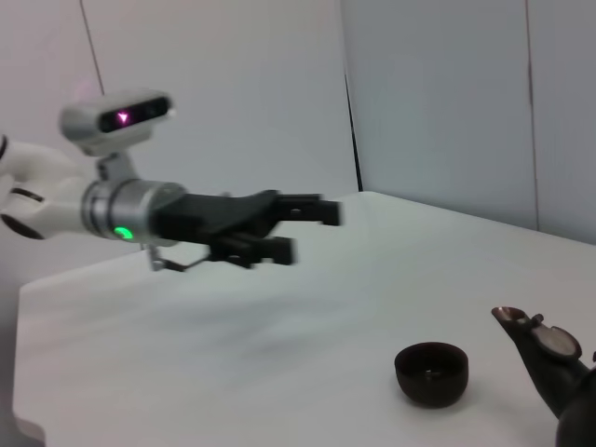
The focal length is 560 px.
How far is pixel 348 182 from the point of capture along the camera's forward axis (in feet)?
3.347

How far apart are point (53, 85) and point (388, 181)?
534 millimetres

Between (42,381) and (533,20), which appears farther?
(533,20)

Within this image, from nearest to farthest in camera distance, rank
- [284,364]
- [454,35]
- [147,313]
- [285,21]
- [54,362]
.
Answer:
[284,364]
[54,362]
[147,313]
[454,35]
[285,21]

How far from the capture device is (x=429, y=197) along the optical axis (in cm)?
88.3

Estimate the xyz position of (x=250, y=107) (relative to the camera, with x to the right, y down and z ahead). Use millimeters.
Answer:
(-85, -188, 901)

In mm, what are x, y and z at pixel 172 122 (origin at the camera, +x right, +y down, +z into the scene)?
(-197, -153, 847)

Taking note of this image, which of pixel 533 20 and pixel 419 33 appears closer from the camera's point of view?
pixel 533 20

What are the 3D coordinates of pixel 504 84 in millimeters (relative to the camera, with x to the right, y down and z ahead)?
(243, -171, 691)

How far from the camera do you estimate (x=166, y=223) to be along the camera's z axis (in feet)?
1.588

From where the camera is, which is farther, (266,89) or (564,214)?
(266,89)

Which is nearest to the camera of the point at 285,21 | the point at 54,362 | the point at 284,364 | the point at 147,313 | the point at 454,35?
the point at 284,364

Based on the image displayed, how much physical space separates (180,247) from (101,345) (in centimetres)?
30.5

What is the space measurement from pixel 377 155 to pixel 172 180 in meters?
0.348

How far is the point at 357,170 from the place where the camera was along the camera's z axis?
102.5 centimetres

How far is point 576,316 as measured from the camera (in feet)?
1.591

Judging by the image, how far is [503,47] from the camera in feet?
2.219

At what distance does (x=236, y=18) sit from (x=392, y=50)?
0.795 feet

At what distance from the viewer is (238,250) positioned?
1.478 ft

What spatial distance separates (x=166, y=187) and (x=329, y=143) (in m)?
0.521

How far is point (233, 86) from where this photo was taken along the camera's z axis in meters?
0.881

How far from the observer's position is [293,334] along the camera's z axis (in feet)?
1.725

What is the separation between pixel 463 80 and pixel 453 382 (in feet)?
1.588
